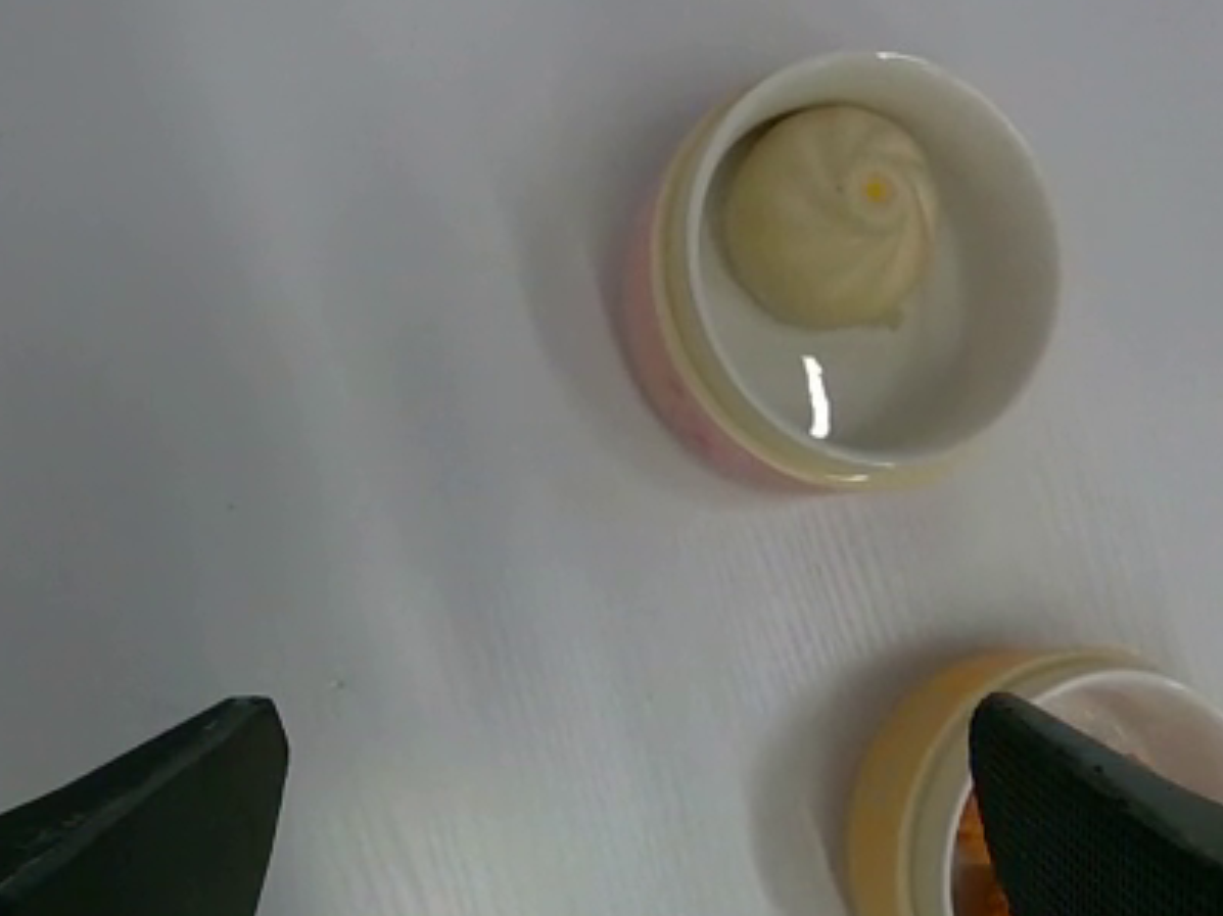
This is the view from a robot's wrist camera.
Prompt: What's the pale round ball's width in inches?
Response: 2 inches

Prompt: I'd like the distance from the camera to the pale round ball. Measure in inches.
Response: 12 inches

